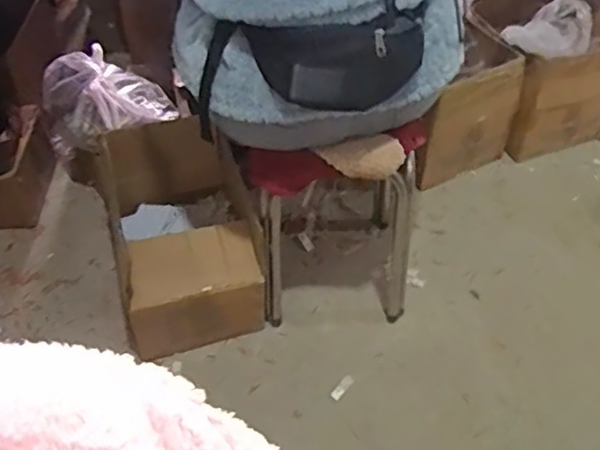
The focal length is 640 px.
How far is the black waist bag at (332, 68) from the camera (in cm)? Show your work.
Edge pixels: (256, 64), (423, 50)
Real span: about 24.3 cm
Span in the image = sqrt((423 - 256)^2 + (64 - 50)^2) = 168 px
Depth = focal length * real span / span in the image = 640 * 24.3 / 168 = 92.6 cm
